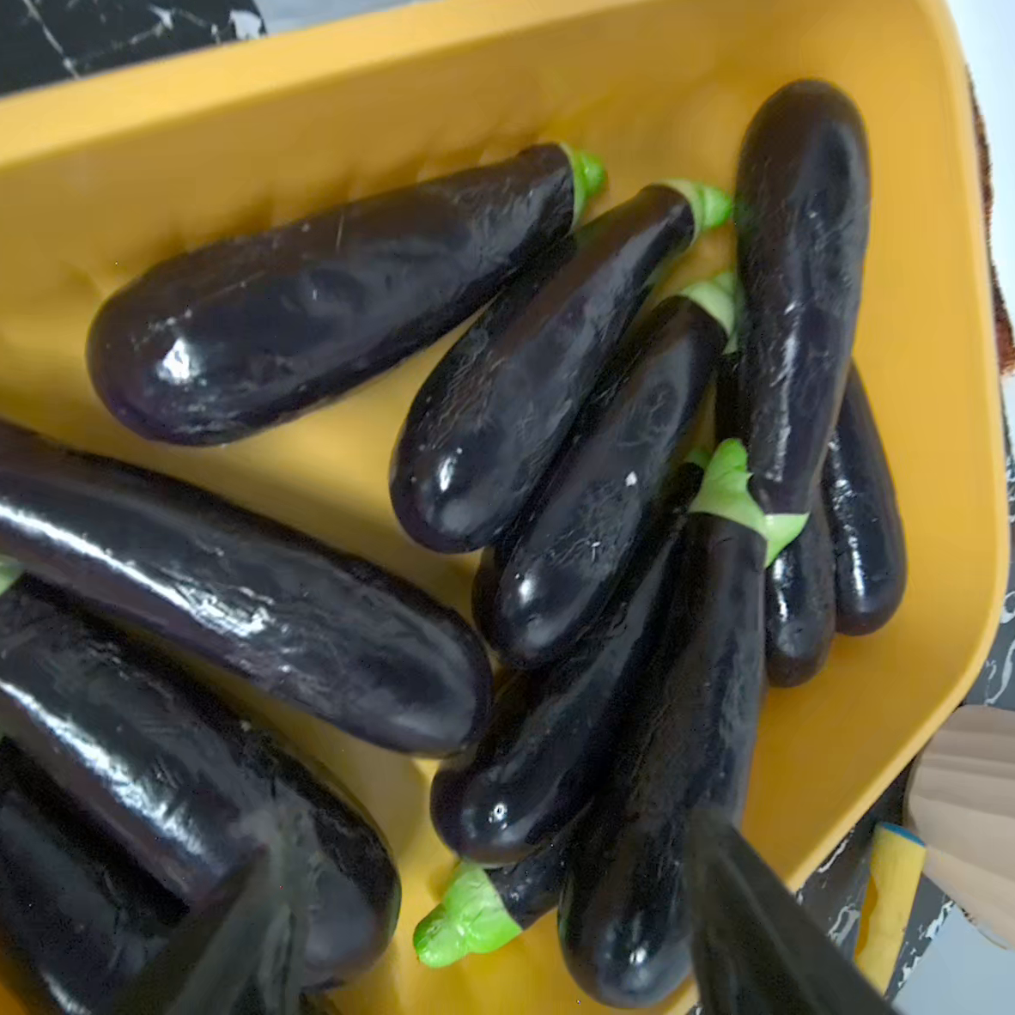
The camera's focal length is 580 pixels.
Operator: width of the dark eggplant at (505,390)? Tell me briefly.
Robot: From the image, the width of the dark eggplant at (505,390) is estimated at 0.036 m.
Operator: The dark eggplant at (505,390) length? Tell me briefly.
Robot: Lengthwise, the dark eggplant at (505,390) comes in at around 0.130 m.
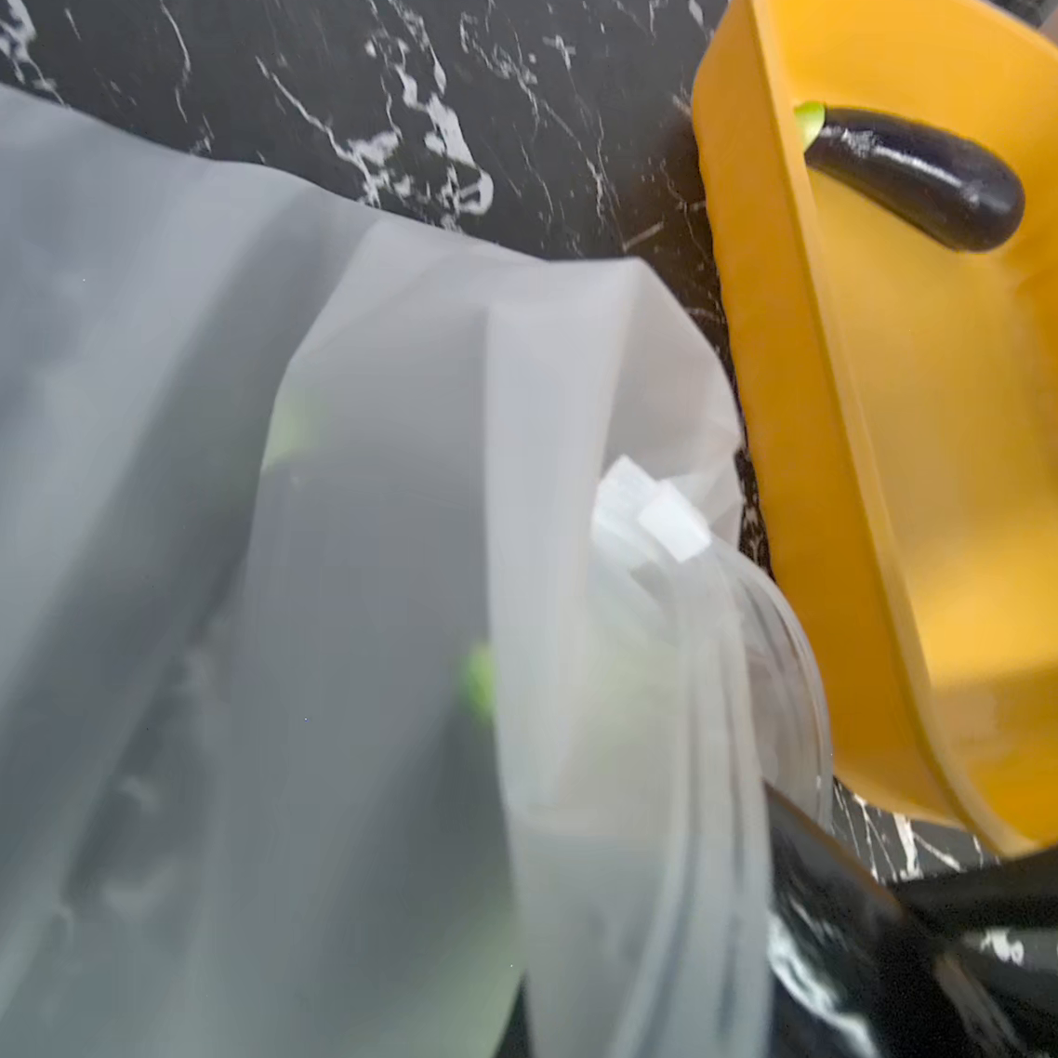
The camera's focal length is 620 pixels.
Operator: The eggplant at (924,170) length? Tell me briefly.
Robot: Lengthwise, the eggplant at (924,170) comes in at around 0.128 m.
